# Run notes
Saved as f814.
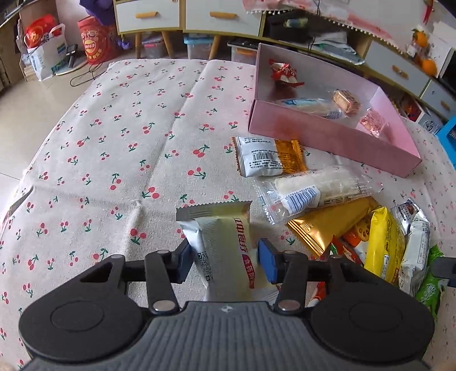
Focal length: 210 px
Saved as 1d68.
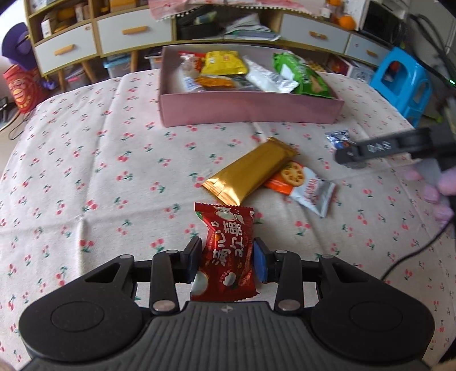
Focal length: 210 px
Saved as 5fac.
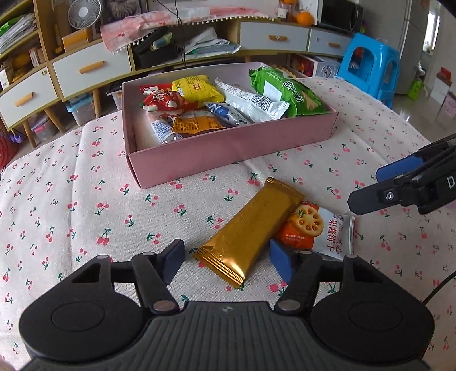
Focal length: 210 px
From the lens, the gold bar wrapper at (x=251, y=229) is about 15.8 cm away.
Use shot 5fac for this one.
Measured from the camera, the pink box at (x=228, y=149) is 20.5 cm away.
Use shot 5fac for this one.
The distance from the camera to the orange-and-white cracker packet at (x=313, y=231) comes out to 16.3 cm.
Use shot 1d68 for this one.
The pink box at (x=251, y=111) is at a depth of 24.6 cm.
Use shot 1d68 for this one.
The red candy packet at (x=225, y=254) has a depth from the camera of 13.2 cm.
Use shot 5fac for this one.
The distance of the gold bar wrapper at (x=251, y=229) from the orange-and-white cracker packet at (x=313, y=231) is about 5.4 cm.
